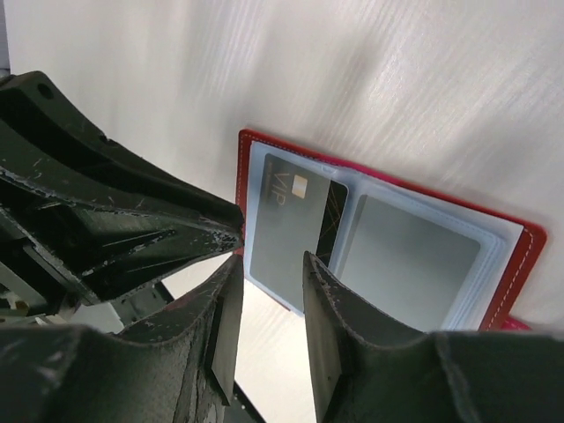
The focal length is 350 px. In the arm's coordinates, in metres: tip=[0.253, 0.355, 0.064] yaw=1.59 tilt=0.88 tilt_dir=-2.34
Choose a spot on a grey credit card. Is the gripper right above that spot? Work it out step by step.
Grey credit card: at (300, 203)
Spot straight below the gripper: (329, 234)
Error right in the image ≈ -0.019 m
Error up in the image ≈ 0.014 m
Image right, in the arm's axes = (cos(yaw), sin(yaw)) = (cos(1.59), sin(1.59)) = (-0.019, 1.000)
Image up, in the arm's axes = (-sin(yaw), cos(yaw)) = (-1.000, -0.019)
Move = error right × image right + error up × image up = -0.019 × (-0.019, 1.000) + 0.014 × (-1.000, -0.019) = (-0.014, -0.019) m
Goal = tip + move = (0.253, 0.355) + (-0.014, -0.019) = (0.239, 0.336) m
Distance to move = √((-0.014)² + (-0.019)²) = 0.024 m
Lined up (within 0.02 m)? 0.024 ≥ 0.02, so no
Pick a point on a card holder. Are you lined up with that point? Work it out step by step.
Card holder: at (474, 288)
Spot straight below the gripper: (329, 234)
Error right in the image ≈ 0.070 m
Error up in the image ≈ -0.007 m
Image right, in the arm's axes = (cos(yaw), sin(yaw)) = (cos(1.59), sin(1.59)) = (-0.019, 1.000)
Image up, in the arm's axes = (-sin(yaw), cos(yaw)) = (-1.000, -0.019)
Move = error right × image right + error up × image up = 0.070 × (-0.019, 1.000) + (-0.007) × (-1.000, -0.019) = (0.006, 0.070) m
Goal = tip + move = (0.253, 0.355) + (0.006, 0.070) = (0.259, 0.425) m
Distance to move = √(0.006² + 0.070²) = 0.070 m
Lined up (within 0.02 m)? 0.070 ≥ 0.02, so no
